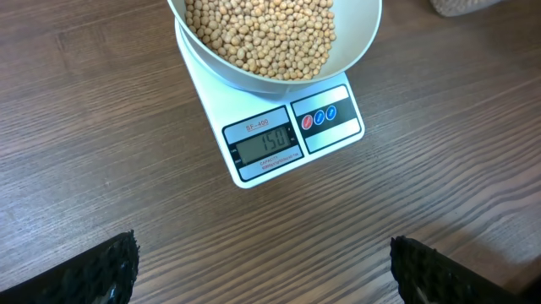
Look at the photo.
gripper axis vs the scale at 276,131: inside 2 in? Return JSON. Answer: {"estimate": true}
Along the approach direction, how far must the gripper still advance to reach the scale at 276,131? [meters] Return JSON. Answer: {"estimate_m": 0.178}
